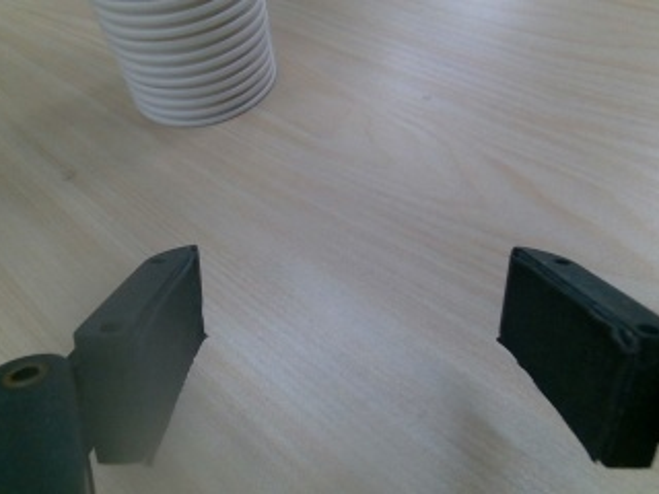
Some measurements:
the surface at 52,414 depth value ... 53 millimeters
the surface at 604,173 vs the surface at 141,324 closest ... the surface at 141,324
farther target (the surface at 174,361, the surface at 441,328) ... the surface at 441,328
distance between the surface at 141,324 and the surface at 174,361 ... 16 millimeters
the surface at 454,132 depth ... 188 millimeters
